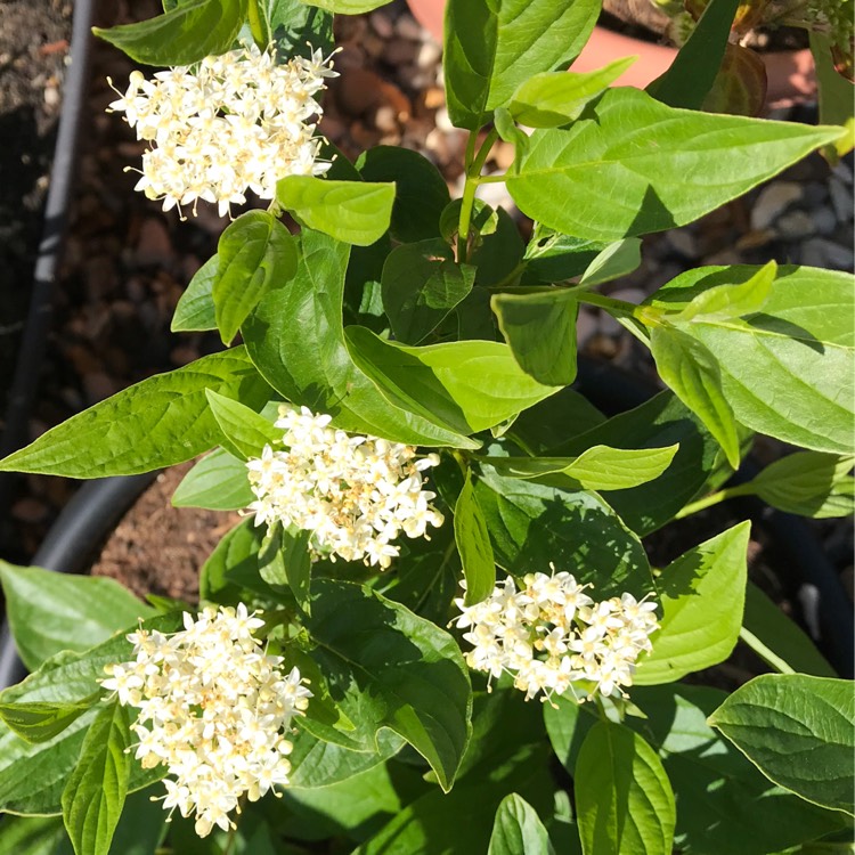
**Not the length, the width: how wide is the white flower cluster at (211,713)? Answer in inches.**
1.9

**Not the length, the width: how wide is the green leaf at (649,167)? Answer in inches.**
1.1

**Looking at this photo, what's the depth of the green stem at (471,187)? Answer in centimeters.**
32.0

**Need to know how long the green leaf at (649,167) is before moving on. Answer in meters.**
0.070

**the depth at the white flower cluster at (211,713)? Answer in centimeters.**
31.6

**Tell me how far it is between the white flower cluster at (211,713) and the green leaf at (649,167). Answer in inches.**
6.0

